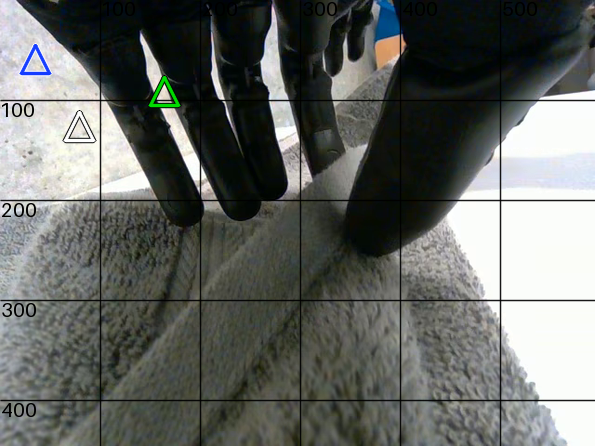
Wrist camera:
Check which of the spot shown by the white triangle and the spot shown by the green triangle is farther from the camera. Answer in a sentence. The farther one is the spot shown by the green triangle.
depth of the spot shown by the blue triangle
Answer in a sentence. I'd say 20.3 inches.
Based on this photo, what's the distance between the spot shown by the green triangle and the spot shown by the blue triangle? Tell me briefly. Roughly 7.6 inches in a straight line.
